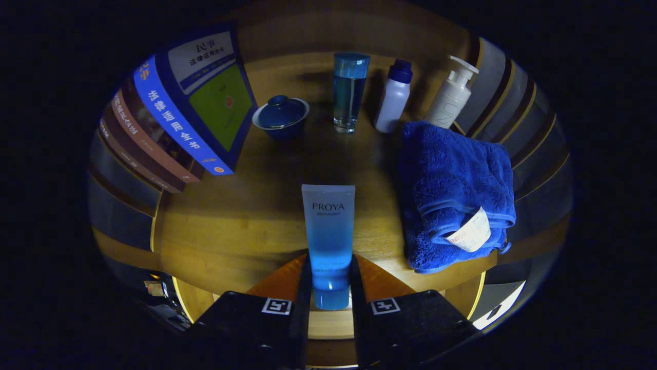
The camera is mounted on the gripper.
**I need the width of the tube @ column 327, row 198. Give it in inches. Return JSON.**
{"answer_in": 1.2}

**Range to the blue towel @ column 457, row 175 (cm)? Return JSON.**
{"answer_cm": 11.6}

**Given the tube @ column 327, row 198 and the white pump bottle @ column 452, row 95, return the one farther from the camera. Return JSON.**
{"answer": "white pump bottle"}

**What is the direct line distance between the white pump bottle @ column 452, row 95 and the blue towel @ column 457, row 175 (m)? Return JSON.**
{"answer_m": 0.144}

